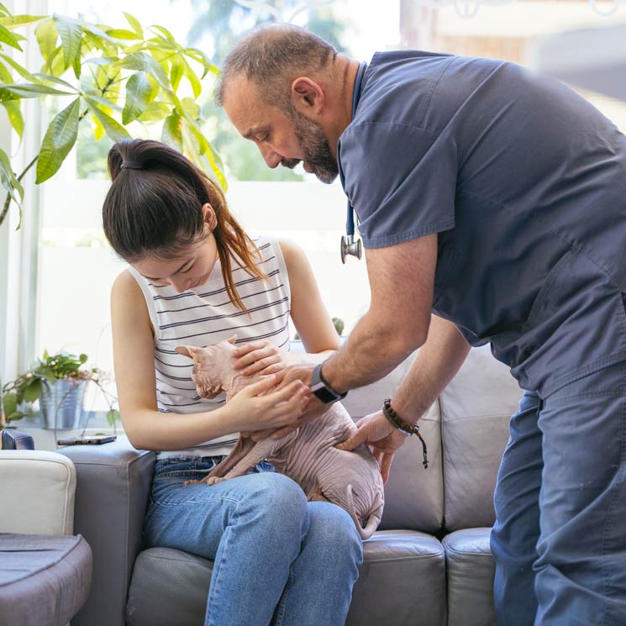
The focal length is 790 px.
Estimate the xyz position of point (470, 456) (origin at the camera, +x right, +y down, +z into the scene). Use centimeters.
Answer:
(47, 43, 235)

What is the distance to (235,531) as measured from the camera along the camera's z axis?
1.61m

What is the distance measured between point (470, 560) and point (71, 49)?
5.57 ft

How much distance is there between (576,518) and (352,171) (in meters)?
0.66

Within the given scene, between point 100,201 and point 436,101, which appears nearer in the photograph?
point 436,101

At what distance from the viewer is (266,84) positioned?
1.45 metres

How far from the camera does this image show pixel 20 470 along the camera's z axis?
1782 mm

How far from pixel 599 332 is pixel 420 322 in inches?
11.6

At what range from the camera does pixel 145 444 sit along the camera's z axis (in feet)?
6.05

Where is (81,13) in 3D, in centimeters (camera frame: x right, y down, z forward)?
(-91, -117, 311)

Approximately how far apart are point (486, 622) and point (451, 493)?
48 centimetres

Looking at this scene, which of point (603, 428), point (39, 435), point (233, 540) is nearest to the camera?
point (603, 428)

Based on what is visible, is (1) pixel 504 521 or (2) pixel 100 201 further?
(2) pixel 100 201

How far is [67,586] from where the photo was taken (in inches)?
61.8

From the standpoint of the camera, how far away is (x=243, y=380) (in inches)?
70.7

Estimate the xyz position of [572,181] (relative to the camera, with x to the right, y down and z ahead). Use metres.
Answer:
(0.43, -0.22, 1.31)

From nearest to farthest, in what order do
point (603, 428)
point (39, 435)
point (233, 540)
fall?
point (603, 428) → point (233, 540) → point (39, 435)

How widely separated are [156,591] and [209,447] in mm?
351

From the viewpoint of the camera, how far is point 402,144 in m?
1.29

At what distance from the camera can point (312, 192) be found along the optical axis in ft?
10.3

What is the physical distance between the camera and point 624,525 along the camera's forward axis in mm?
1202

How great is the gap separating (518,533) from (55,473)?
39.8 inches

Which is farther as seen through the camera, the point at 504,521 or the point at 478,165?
the point at 504,521
